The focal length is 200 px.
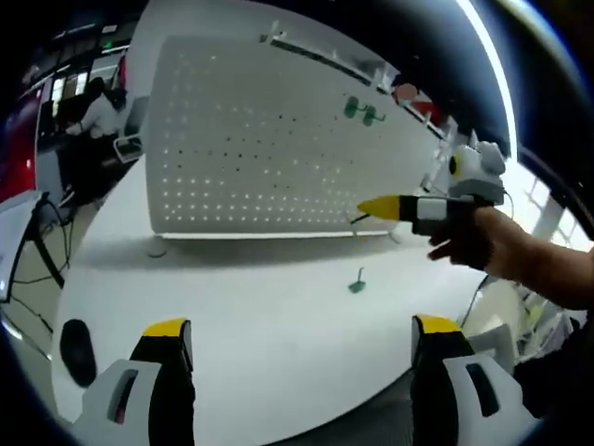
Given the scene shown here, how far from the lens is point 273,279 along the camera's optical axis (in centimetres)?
35.3

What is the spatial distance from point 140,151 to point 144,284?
6.016 feet

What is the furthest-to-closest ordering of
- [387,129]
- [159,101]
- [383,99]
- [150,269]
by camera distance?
[387,129] > [383,99] > [150,269] > [159,101]

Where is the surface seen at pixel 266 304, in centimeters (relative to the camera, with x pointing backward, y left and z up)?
(-30.2, 5.1, -13.2)

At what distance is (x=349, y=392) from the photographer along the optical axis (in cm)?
19.9

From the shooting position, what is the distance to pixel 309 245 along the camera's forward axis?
46.9 centimetres

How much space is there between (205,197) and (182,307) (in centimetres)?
19.4

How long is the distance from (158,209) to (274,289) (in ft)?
0.857

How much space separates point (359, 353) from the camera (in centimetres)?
26.2

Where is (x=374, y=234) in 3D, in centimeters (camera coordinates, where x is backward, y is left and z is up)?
(-61.3, -25.2, -3.6)

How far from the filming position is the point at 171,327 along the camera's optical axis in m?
0.078

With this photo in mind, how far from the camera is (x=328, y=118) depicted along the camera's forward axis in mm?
328

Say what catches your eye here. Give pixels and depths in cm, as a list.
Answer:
- upright pegboard [268, 138]: 31.4 cm
- worktop [259, 307]: 29.5 cm

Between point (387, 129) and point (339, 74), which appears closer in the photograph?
point (339, 74)

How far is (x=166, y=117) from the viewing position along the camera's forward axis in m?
0.224

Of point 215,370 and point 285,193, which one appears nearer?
point 215,370

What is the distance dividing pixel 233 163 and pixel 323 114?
0.182 m

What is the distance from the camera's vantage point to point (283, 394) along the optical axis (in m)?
0.185
